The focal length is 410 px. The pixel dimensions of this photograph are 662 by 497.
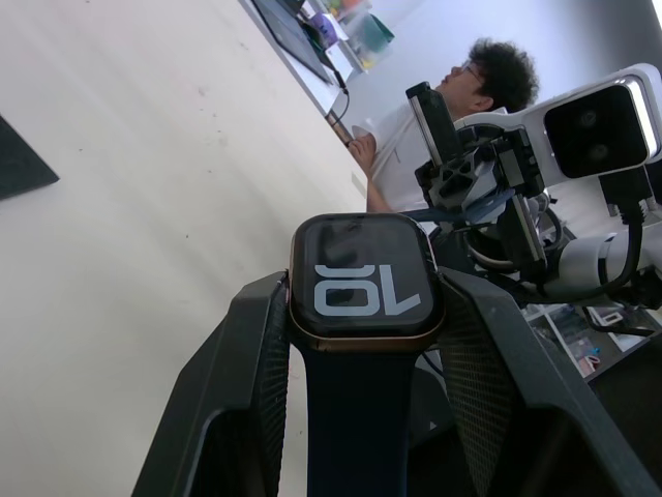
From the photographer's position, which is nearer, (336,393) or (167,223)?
(336,393)

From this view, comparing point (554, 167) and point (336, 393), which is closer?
point (336, 393)

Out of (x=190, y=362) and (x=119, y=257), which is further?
(x=119, y=257)

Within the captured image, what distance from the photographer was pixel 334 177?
0.508 meters

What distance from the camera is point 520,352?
6.2cm

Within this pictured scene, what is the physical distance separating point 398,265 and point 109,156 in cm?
16.8

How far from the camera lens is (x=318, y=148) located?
1.676ft

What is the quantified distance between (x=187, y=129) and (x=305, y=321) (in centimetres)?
22.4

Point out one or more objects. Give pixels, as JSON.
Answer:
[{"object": "person", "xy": [486, 83]}]

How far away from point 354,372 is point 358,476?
0.083ft

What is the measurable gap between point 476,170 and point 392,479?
134 millimetres

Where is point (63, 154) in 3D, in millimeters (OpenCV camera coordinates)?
(-114, -40, 178)

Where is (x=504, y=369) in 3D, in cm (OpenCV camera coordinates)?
(2.7, 1.9, 6.0)

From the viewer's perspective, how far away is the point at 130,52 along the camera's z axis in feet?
0.850

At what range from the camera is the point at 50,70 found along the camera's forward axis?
7.73 inches

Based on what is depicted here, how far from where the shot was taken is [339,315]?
0.085m

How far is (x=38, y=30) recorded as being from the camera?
0.204m

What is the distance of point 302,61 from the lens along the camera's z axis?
3.164ft
